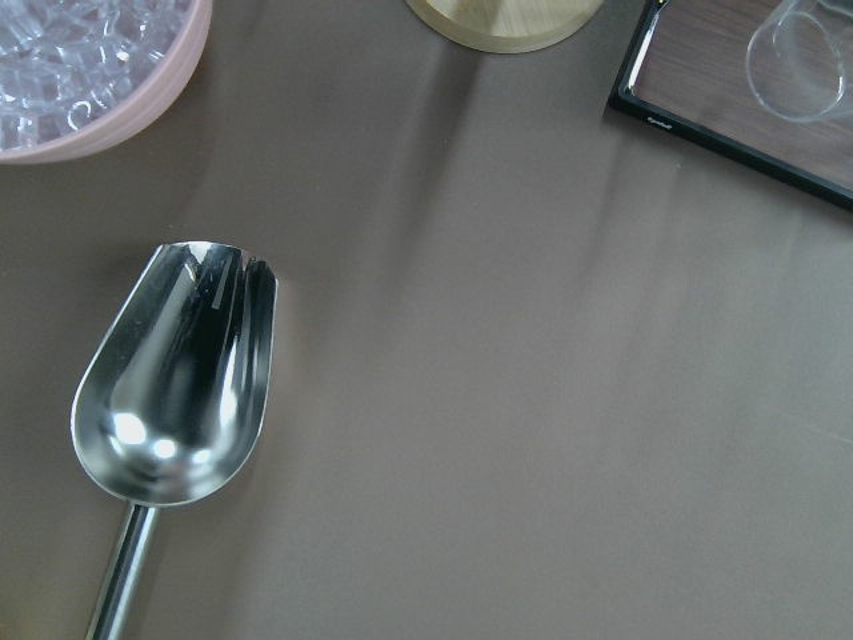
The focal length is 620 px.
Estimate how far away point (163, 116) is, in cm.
36.3
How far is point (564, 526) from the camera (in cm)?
37.8
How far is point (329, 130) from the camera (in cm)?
37.0
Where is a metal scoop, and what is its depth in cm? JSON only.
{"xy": [180, 387], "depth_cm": 33.8}
